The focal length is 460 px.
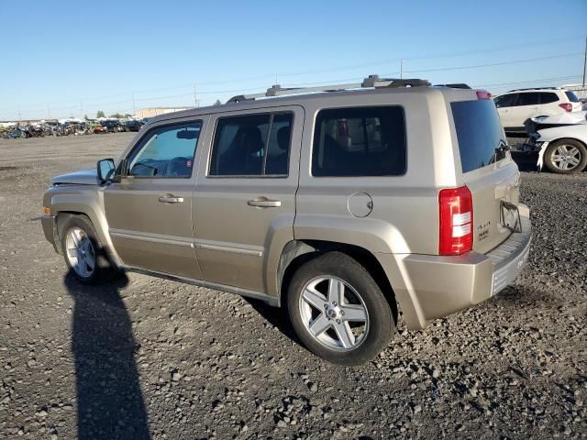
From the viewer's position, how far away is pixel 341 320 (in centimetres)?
327

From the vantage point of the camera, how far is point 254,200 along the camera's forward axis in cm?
344

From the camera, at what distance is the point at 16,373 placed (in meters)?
3.37

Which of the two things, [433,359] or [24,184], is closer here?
[433,359]

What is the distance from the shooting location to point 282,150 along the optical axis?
3414 mm

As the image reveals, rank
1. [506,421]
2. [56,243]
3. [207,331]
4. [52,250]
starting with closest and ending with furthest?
[506,421], [207,331], [56,243], [52,250]

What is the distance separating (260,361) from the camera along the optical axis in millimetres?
3406

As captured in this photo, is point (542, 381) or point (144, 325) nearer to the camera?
point (542, 381)

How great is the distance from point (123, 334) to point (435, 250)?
270cm

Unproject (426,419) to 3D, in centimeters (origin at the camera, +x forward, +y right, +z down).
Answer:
(269, 78, 117)

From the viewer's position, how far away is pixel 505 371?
3.11m

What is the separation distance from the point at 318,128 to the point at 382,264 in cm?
105

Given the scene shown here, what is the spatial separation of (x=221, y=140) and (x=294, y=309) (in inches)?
59.3

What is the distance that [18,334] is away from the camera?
13.1 ft

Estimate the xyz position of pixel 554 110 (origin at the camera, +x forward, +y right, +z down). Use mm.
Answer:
(15883, 9074, -3812)

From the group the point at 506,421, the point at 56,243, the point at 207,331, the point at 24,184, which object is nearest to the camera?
the point at 506,421

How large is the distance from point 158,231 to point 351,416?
93.9 inches

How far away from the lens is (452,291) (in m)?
2.80

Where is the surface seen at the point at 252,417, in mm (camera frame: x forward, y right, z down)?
(2787, -249, 1206)

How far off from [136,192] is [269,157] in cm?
152

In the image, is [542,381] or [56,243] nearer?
[542,381]

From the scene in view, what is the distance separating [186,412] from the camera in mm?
2854

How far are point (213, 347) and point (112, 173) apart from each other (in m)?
2.12
